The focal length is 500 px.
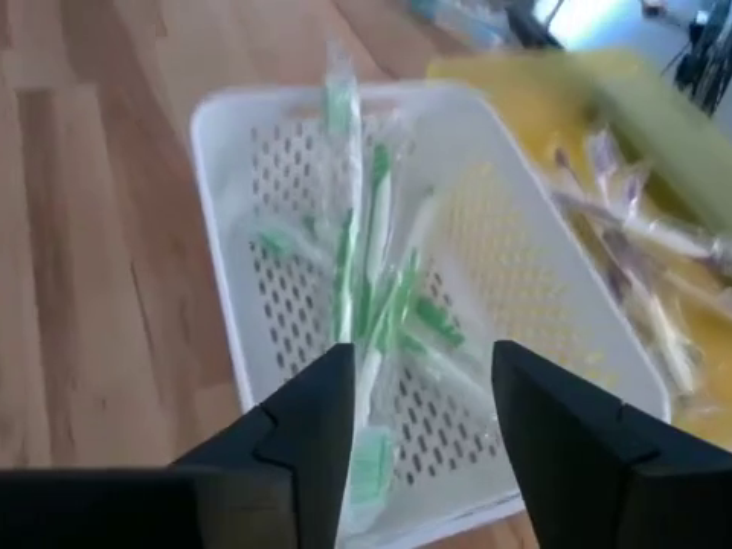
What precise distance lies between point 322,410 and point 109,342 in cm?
20.3

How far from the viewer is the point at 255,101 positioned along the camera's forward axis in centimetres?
22.8

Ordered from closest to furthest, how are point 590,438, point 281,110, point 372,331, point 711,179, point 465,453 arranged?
point 590,438 < point 465,453 < point 372,331 < point 281,110 < point 711,179

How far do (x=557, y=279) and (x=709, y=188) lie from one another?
193 millimetres

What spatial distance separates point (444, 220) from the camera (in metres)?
0.296

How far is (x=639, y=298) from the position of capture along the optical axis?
0.926ft

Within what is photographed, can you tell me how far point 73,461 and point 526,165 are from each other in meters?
0.238

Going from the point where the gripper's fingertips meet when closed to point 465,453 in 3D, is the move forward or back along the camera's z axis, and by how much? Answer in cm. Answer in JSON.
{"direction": "forward", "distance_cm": 8.0}

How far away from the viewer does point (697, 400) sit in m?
0.255

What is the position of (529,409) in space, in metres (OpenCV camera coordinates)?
(0.028, 0.023, 0.083)

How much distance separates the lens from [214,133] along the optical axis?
0.727ft

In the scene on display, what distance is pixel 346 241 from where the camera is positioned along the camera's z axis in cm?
21.3

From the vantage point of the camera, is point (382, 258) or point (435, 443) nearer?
point (435, 443)

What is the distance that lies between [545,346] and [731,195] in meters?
0.202

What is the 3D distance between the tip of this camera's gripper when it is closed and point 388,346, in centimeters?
10.5

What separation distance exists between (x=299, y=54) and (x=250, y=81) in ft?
0.179

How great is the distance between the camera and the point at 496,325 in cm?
26.5

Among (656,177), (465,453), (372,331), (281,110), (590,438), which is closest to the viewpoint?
(590,438)

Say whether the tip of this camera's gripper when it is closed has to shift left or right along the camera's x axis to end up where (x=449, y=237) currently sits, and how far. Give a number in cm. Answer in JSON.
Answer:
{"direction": "right", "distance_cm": 3.5}

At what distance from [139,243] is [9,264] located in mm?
60

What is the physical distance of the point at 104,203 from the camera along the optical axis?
0.925ft

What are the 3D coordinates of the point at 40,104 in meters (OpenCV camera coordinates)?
(-0.203, -0.106, 0.313)

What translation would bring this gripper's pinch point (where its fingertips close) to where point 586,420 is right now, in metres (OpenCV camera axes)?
(0.016, 0.002, -0.042)

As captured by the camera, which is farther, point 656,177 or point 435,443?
point 656,177

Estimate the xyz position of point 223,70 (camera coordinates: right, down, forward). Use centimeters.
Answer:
(-10.3, -14.8, 36.2)

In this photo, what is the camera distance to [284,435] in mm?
65

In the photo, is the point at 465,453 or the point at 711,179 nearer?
the point at 465,453
